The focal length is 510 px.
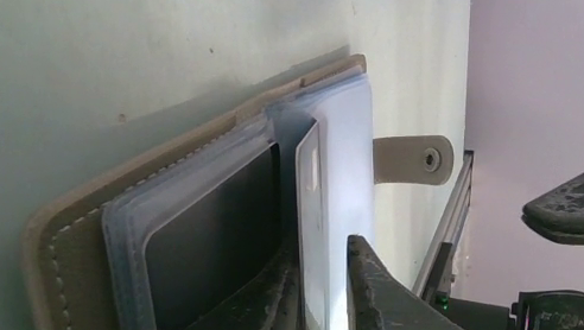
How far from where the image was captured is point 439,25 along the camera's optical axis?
0.378 meters

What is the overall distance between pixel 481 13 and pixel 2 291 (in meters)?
0.614

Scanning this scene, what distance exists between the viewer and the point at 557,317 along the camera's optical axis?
1.170 feet

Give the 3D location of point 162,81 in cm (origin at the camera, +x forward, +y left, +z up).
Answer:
(10.5, 2.6, 1.7)

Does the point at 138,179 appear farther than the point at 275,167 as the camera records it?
No

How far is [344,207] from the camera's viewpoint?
0.180 m

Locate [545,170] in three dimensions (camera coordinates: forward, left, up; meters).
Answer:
(0.629, -0.325, -0.007)

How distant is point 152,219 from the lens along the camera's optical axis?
8.9 cm

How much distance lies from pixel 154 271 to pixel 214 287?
0.83 inches

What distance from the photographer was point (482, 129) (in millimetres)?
646

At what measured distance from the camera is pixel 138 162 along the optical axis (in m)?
0.097

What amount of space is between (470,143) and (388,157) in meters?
0.481

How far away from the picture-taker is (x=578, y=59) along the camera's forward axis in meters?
0.567

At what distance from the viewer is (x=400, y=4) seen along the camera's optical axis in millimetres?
268

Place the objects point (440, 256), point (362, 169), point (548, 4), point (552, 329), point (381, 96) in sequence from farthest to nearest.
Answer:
point (548, 4)
point (440, 256)
point (552, 329)
point (381, 96)
point (362, 169)

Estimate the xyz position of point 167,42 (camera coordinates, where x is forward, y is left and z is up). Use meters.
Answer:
(0.106, 0.025, 0.025)

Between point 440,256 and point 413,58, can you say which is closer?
point 413,58

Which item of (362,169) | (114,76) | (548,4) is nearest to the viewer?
(114,76)

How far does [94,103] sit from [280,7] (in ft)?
0.243

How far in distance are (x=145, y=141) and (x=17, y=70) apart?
29mm

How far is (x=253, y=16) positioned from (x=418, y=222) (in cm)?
27.3

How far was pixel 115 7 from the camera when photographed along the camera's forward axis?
0.093 metres

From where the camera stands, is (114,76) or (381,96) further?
(381,96)
